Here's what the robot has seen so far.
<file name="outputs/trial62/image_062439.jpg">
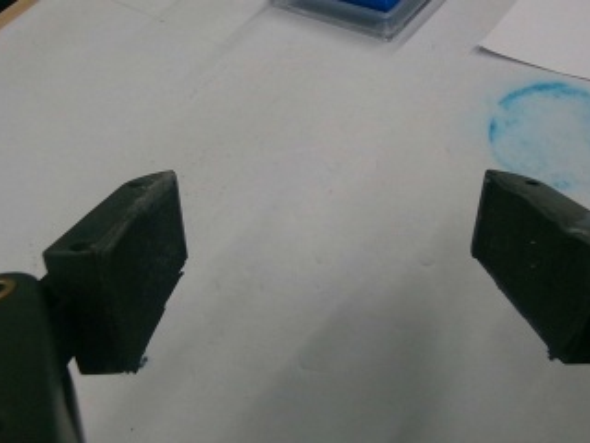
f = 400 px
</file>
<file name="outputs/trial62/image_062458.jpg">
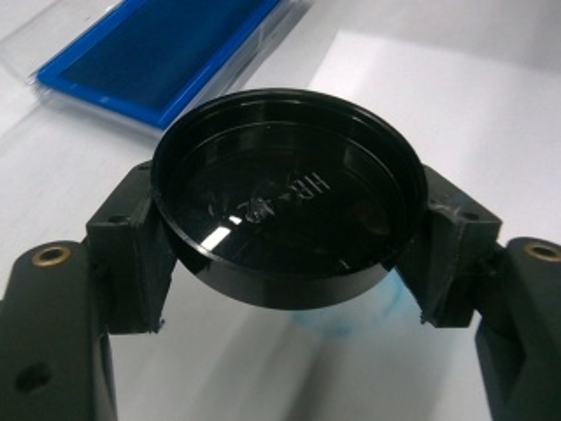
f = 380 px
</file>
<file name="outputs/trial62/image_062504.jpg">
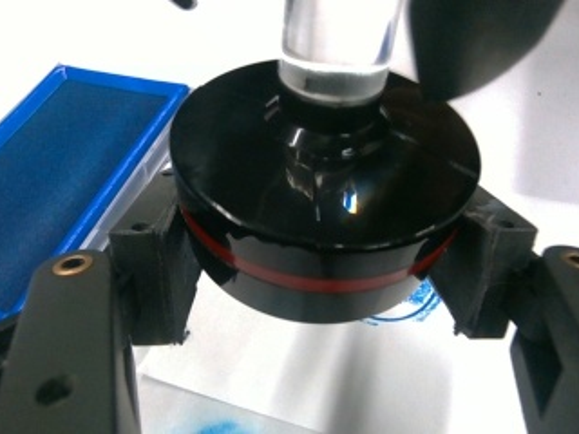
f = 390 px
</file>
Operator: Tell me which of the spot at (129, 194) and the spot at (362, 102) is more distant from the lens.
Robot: The spot at (129, 194)
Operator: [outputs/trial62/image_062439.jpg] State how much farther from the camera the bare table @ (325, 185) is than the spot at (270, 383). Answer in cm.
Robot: Approximately 3.2 cm
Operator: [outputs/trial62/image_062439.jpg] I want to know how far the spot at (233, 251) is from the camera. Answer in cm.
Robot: Approximately 15.4 cm
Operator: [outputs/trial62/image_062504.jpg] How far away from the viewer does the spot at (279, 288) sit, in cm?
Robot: Approximately 6.1 cm
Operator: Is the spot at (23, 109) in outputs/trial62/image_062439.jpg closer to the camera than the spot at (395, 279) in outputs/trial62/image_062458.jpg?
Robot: No
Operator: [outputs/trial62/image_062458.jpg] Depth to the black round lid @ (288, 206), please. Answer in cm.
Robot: Approximately 7.7 cm
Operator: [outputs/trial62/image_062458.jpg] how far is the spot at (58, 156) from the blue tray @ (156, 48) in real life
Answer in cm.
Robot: Approximately 7.4 cm
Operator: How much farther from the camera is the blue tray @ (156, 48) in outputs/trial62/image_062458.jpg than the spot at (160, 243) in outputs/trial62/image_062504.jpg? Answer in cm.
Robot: 12.6 cm
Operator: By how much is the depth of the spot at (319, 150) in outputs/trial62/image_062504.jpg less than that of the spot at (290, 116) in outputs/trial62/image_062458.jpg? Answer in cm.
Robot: 2.3 cm
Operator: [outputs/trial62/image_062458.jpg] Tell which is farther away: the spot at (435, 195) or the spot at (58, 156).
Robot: The spot at (58, 156)
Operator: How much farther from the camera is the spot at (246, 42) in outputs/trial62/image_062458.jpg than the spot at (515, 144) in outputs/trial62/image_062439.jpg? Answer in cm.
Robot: 5.3 cm
